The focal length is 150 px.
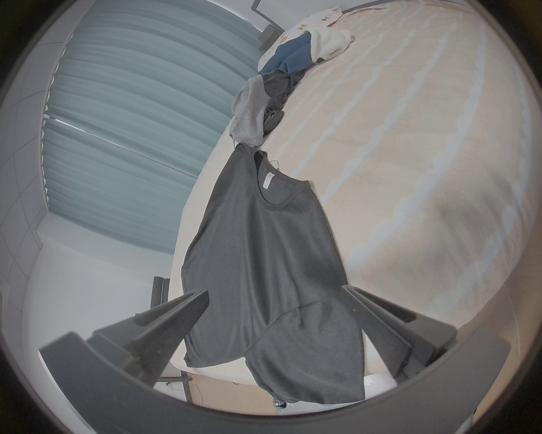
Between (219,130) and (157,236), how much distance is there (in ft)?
6.232

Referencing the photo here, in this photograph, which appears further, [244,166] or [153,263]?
[153,263]

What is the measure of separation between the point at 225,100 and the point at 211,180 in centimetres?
108.4

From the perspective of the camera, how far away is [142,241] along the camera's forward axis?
195.7cm

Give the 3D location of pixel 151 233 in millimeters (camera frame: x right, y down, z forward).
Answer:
(-1898, 256, 1917)

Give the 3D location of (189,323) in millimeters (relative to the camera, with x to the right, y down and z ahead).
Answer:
(-46, 59, 64)

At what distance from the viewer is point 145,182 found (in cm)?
141.3

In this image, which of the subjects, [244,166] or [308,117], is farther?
[244,166]

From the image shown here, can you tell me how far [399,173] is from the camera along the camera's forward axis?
4.13 inches

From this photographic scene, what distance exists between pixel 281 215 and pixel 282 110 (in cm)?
31.5

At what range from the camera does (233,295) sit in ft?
0.771

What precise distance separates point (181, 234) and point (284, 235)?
42.52 inches

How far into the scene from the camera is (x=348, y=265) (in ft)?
0.397

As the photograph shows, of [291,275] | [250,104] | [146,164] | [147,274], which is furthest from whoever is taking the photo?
[147,274]

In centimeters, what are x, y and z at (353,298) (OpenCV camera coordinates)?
(4.9, 4.8, 7.2)

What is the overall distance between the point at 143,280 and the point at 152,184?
1673 mm

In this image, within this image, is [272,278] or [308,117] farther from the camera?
[308,117]

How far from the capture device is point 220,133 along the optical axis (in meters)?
1.367

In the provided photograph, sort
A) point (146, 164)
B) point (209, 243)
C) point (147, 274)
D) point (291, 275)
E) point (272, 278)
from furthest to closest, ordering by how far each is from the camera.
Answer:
point (147, 274) → point (146, 164) → point (209, 243) → point (272, 278) → point (291, 275)

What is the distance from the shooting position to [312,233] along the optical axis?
0.518 ft

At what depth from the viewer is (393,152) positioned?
0.366 feet

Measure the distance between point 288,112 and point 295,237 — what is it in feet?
1.016

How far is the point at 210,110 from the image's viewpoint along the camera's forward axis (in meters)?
1.178
